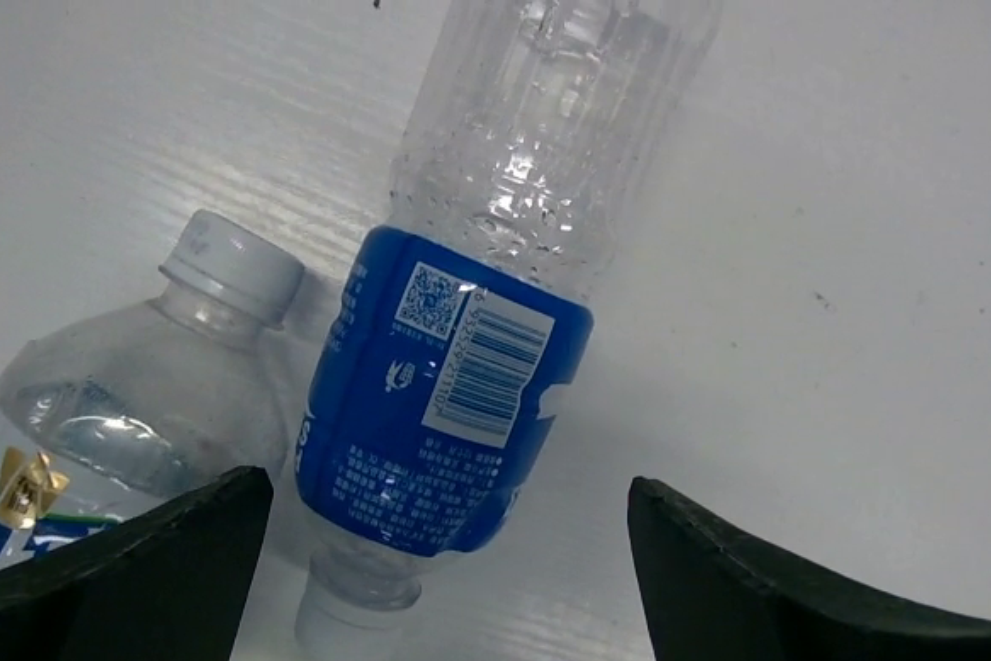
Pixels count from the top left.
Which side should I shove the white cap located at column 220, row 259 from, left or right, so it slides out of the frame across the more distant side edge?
left
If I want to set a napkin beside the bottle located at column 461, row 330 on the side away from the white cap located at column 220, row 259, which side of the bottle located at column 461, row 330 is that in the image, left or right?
right
